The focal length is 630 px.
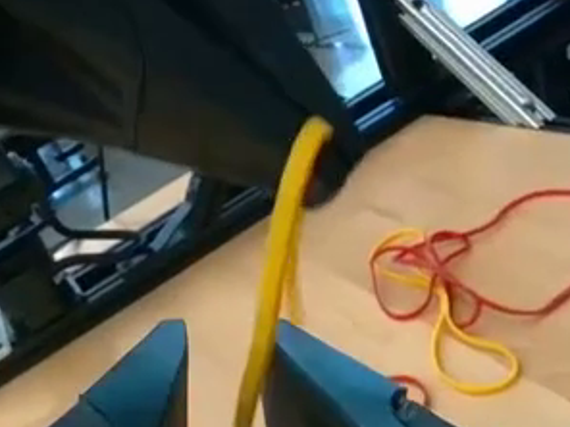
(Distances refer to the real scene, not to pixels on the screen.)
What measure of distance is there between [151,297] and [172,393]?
405 mm

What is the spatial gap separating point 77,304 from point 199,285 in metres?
0.10

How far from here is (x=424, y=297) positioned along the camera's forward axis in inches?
14.28

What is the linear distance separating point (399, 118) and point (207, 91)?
480 millimetres

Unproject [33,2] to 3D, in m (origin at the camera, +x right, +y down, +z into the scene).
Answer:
(-0.037, -0.031, 0.089)

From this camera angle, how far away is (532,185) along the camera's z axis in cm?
42.3

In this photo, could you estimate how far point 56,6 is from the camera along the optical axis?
0.09 m

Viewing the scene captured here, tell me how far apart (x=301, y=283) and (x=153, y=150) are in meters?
0.31

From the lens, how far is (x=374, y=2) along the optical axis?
52.5 centimetres

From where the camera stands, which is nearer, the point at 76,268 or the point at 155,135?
the point at 155,135

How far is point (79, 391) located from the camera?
1.287 ft

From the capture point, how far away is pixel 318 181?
10.4 centimetres

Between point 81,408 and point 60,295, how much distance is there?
0.42m

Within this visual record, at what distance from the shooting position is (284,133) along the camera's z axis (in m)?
0.10

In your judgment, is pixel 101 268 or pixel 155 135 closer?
pixel 155 135

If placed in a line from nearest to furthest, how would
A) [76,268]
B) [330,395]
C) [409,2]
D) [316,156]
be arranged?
1. [330,395]
2. [316,156]
3. [76,268]
4. [409,2]

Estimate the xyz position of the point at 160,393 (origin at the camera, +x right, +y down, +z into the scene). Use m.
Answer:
(-0.015, 0.022, 0.072)

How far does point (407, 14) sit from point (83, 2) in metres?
0.47

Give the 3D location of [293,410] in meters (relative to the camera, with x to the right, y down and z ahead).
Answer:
(0.001, 0.028, 0.089)

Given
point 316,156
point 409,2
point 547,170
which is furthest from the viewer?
point 409,2

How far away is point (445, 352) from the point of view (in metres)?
0.32

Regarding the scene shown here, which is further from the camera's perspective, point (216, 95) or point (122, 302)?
point (122, 302)

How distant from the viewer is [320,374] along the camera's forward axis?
0.08 m
